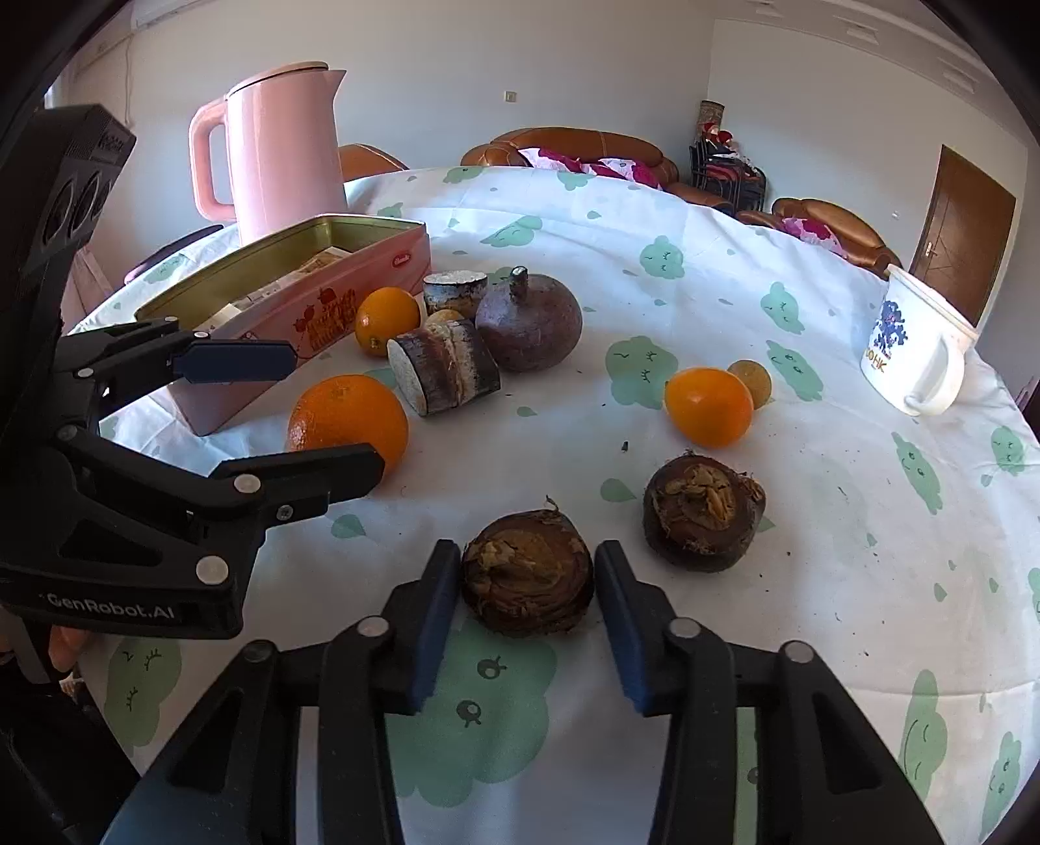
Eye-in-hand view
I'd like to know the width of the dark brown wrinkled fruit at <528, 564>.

1.4 in wide.

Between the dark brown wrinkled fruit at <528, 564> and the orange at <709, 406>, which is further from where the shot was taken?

My answer is the orange.

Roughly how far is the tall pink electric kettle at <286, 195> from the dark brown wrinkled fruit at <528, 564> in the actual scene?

It's about 17.1 in.

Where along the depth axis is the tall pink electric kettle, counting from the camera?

It's about 11.8 in away.

